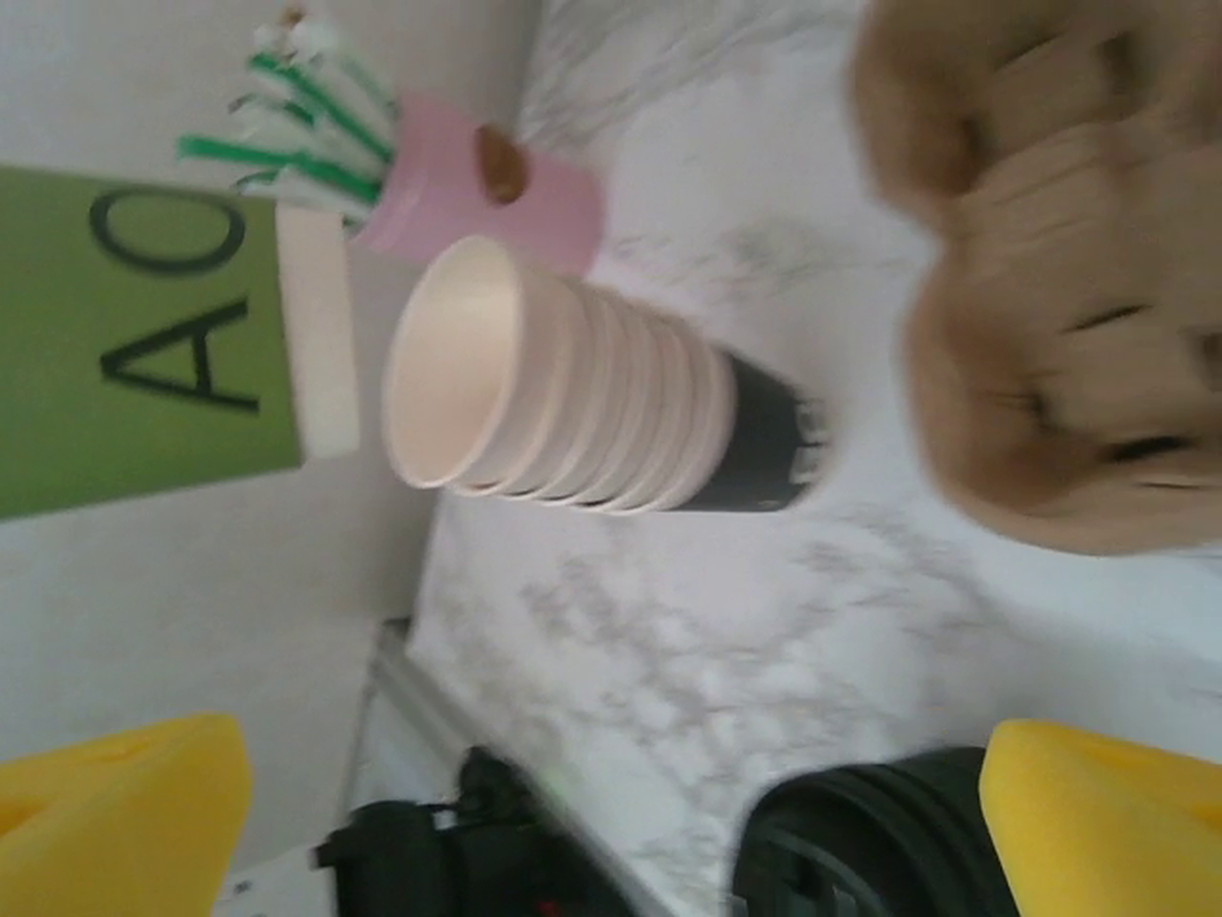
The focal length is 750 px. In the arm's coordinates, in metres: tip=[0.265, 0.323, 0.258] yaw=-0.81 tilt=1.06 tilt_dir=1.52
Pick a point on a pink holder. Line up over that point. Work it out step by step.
Pink holder: at (440, 191)
Where the gripper would land: (1209, 697)
Error right in the image ~ -0.307 m
Error up in the image ~ 0.290 m
Image right, in the arm's axes = (cos(yaw), sin(yaw)) = (cos(-0.81), sin(-0.81)) = (0.689, -0.724)
Image up, in the arm's axes = (-sin(yaw), cos(yaw)) = (0.724, 0.689)
Move = error right * image right + error up * image up = -0.307 * (0.689, -0.724) + 0.290 * (0.724, 0.689) = (-0.002, 0.422) m
New position = tip + move = (0.265, 0.323) + (-0.002, 0.422) = (0.263, 0.745) m
Distance to move = sqrt((-0.002)**2 + 0.422**2) = 0.422 m
Lined up before the move (within 0.02 m)? 0.422 >= 0.02, so no
